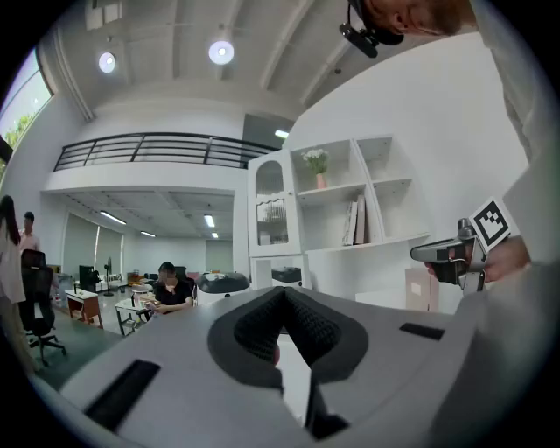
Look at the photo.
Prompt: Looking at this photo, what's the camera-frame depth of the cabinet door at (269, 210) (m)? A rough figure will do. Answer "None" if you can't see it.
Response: 0.7 m

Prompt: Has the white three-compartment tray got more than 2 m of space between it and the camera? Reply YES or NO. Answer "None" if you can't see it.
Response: None

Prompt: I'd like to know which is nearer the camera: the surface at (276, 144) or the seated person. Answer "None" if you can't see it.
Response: The seated person

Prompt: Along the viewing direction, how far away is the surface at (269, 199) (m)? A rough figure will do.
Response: 0.7 m

